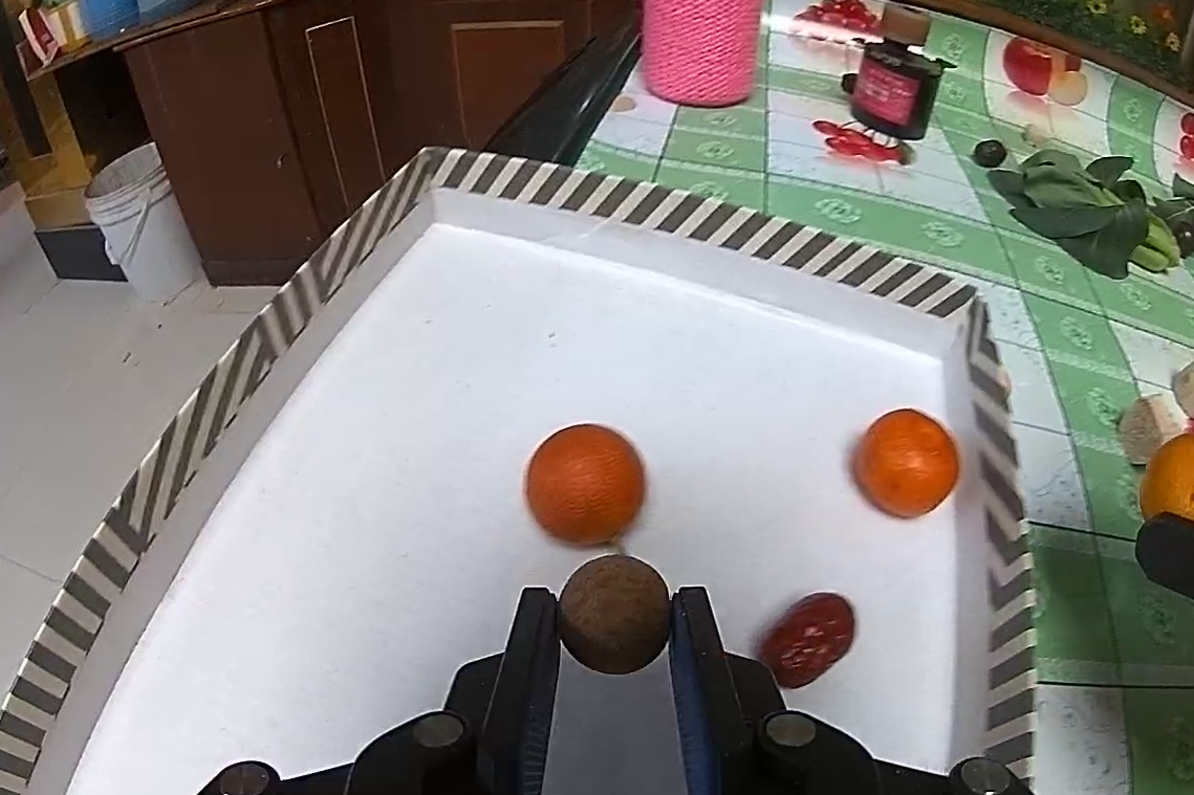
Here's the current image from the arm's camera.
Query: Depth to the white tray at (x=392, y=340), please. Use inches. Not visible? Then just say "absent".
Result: 8.4
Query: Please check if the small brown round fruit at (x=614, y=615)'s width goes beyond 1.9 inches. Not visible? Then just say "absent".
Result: no
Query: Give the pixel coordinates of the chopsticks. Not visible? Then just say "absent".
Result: absent
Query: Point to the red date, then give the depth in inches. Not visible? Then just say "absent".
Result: (x=806, y=639), 5.8 inches
